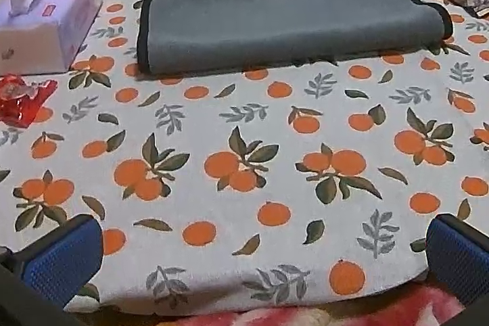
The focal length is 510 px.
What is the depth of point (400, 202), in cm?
32.2
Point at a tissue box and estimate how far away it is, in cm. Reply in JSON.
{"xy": [40, 24], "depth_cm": 42.5}
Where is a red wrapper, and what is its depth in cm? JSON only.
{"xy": [17, 98], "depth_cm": 40.2}
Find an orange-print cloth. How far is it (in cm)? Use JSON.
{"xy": [264, 169], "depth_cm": 35.1}
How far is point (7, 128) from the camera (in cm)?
38.7
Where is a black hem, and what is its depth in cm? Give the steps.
Position in the image: (287, 21)
Edges: (137, 36), (438, 2)
Apparent size = √((438 − 137)² + (36 − 2)²) = 303 px
True size ≈ 30.1 cm
Depth = focal length × true size ÷ apparent size = 510 × 30.1 ÷ 303 = 50.7 cm
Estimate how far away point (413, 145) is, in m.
0.366
